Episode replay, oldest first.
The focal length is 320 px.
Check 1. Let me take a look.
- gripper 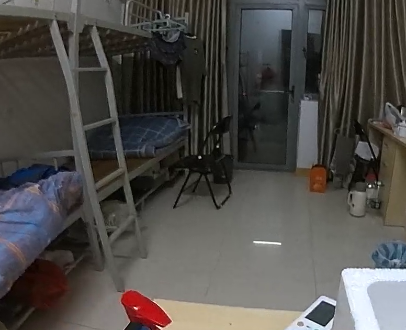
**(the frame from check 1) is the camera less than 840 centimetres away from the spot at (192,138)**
yes

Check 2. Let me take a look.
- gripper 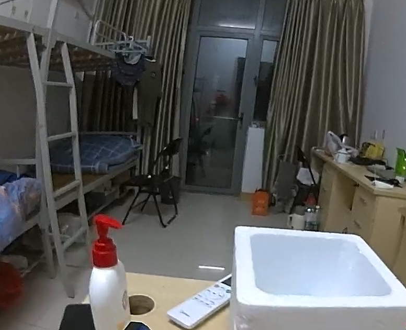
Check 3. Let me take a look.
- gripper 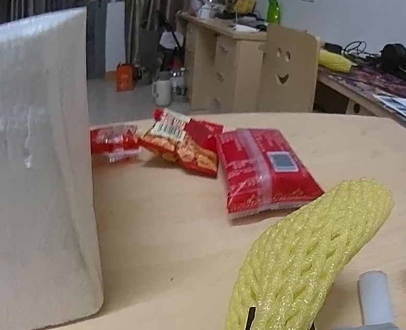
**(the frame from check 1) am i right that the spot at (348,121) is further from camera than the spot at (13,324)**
yes

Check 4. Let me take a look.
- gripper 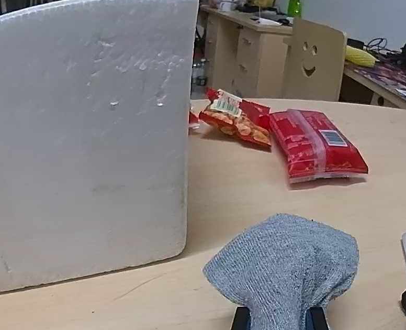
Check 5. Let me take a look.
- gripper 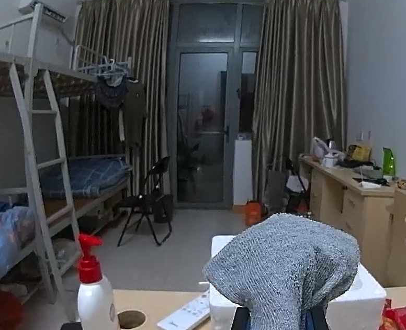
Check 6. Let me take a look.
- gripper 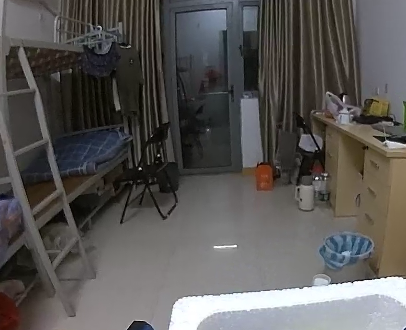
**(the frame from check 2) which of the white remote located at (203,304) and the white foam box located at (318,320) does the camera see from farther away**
the white remote

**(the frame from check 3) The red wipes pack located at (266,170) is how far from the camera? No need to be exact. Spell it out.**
twenty-six centimetres

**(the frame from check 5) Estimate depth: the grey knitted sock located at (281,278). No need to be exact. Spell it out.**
ten centimetres

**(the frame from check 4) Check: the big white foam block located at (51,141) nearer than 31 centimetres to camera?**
yes

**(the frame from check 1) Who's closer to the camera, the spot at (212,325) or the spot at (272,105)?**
the spot at (212,325)

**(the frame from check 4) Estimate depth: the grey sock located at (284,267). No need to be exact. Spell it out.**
eleven centimetres

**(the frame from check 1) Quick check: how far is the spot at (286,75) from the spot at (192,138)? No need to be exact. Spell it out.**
one hundred twenty-seven centimetres

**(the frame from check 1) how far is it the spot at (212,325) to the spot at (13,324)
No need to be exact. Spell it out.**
one hundred thirty-five centimetres

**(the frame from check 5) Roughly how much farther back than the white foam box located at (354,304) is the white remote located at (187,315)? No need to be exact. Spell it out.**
twenty-two centimetres

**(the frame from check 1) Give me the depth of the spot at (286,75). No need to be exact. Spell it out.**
three hundred forty-nine centimetres

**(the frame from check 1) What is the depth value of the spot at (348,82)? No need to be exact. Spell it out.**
three hundred eleven centimetres

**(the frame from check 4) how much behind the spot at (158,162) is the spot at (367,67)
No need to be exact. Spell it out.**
sixty-nine centimetres

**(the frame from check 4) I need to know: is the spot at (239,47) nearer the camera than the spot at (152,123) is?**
no

